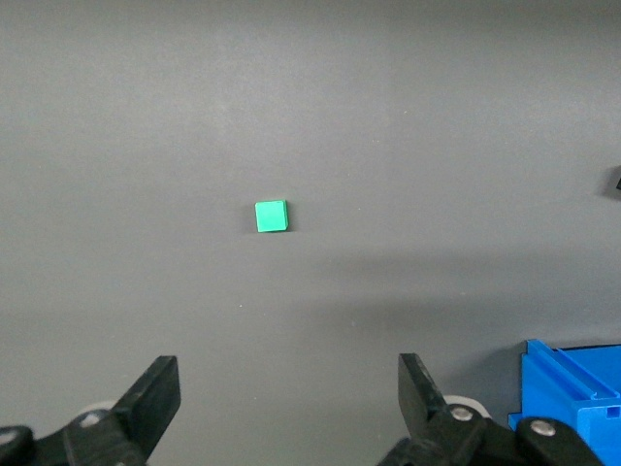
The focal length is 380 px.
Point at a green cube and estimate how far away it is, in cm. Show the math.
Pixel: (273, 218)
Endpoints: (256, 217), (287, 214)
Apparent size = √((287 − 256)² + (217 − 214)²) = 31 px
Real size ≈ 3.9 cm
Distance = focal length × real size / apparent size = 380 × 3.9 / 31 = 47.8 cm
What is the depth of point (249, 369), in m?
0.541
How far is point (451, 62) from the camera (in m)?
0.465
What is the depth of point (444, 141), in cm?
48.2
